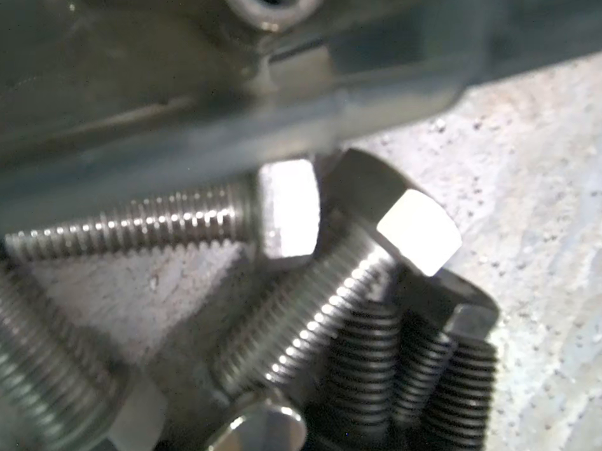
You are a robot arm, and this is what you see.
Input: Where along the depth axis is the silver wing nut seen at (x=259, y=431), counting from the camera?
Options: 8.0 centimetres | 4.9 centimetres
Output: 8.0 centimetres
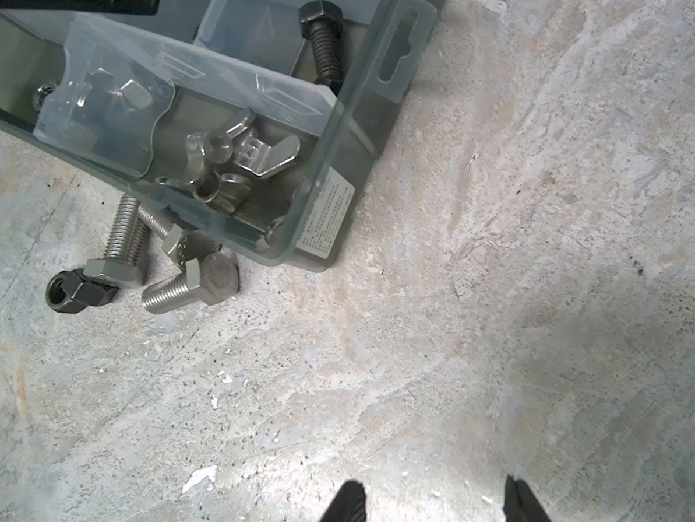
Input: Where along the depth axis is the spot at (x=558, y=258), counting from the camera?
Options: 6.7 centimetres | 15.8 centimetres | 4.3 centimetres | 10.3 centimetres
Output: 15.8 centimetres
